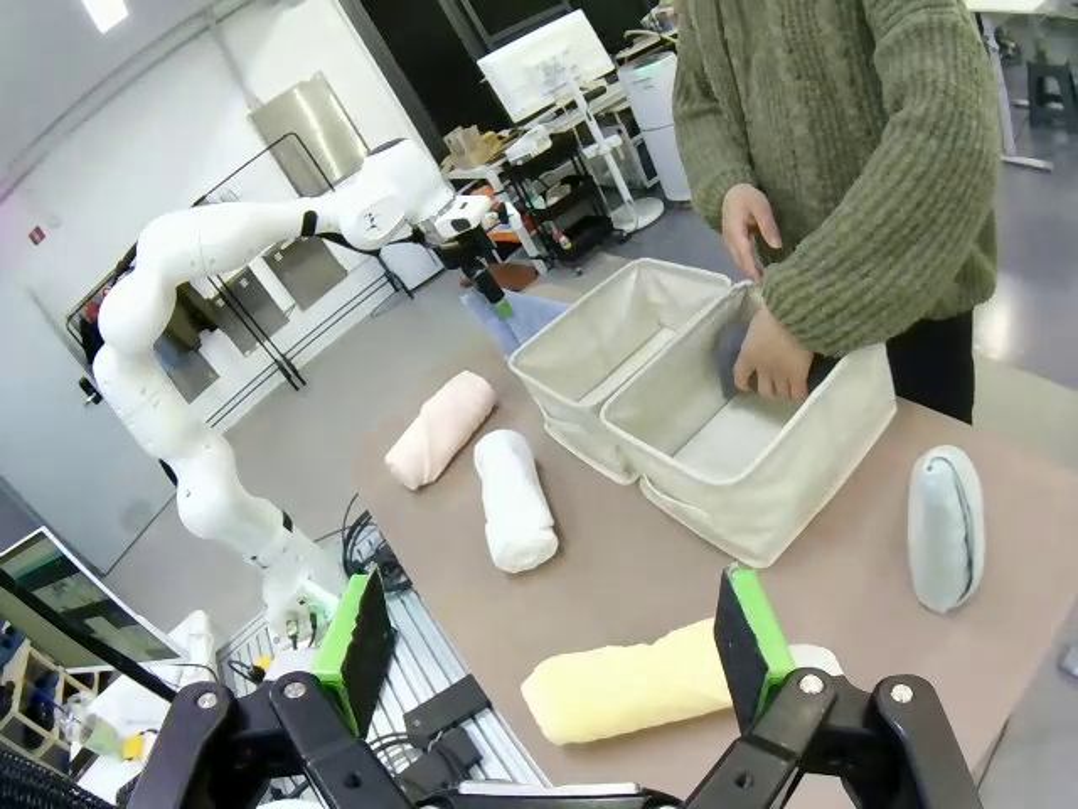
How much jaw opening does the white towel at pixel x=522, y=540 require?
around 78 mm
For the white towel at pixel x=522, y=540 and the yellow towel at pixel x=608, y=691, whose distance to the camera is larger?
the white towel
